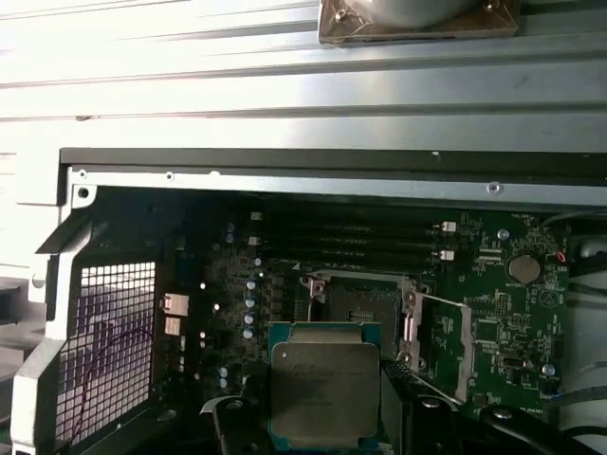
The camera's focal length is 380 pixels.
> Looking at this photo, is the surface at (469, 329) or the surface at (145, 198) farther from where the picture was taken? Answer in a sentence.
For the surface at (469, 329) versus the surface at (145, 198), the deeper object is the surface at (469, 329).
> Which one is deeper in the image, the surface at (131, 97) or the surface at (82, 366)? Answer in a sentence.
For the surface at (82, 366) versus the surface at (131, 97), the deeper object is the surface at (131, 97).
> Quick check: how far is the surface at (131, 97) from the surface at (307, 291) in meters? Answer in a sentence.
Going straight from the surface at (131, 97) to the surface at (307, 291) covers 0.267 m.
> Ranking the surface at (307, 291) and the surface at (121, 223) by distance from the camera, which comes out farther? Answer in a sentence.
Of the surface at (307, 291) and the surface at (121, 223), the more remote from the camera is the surface at (307, 291).
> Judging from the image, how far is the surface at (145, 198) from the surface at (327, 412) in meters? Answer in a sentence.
The actual distance between the surface at (145, 198) and the surface at (327, 412) is close to 0.174 m.
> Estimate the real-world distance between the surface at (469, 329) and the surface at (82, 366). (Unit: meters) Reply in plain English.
Straight-line distance, the surface at (469, 329) to the surface at (82, 366): 0.266 m.
